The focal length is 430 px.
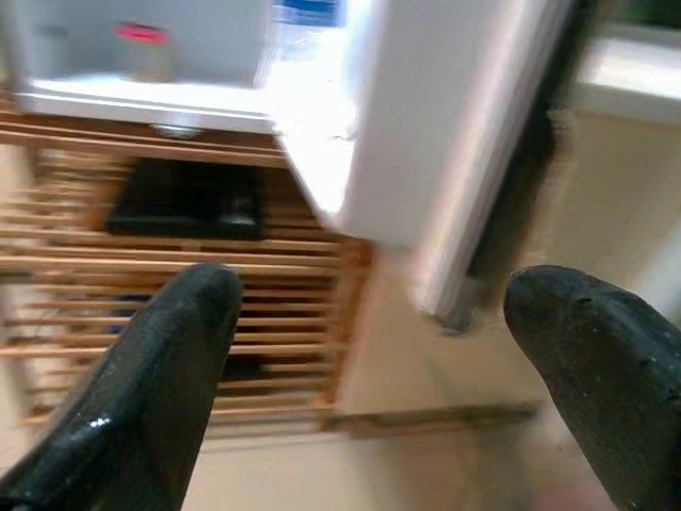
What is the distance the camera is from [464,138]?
23.6 centimetres

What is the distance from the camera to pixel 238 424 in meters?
0.891

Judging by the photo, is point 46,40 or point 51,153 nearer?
point 46,40

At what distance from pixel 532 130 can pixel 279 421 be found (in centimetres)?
83.8

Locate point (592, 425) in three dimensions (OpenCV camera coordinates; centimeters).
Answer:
(4.4, 3.1, 7.6)

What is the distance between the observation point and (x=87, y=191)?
0.802 m

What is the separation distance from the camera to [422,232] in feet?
0.926

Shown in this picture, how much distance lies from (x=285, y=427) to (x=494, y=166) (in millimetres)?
811

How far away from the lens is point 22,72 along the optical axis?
1.717 feet

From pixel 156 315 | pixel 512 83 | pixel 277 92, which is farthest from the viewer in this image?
pixel 277 92

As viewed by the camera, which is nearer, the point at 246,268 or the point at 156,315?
the point at 156,315

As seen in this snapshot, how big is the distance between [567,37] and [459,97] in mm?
59

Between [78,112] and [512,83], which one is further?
[78,112]

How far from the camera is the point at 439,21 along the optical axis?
0.221 metres

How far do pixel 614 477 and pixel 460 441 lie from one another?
945 millimetres

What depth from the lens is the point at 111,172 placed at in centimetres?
83.2

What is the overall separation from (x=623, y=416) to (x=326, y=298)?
2.533 ft

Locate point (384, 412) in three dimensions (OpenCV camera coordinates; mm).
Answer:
(91, 338, 898)

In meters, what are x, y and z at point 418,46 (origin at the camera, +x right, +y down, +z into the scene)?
(0.041, -0.107, 0.227)

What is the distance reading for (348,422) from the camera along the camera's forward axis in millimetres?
911

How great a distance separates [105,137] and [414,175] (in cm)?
45.5

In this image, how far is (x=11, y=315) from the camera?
0.706m

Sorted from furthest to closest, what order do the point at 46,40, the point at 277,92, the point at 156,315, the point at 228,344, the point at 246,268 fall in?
the point at 246,268, the point at 46,40, the point at 277,92, the point at 228,344, the point at 156,315
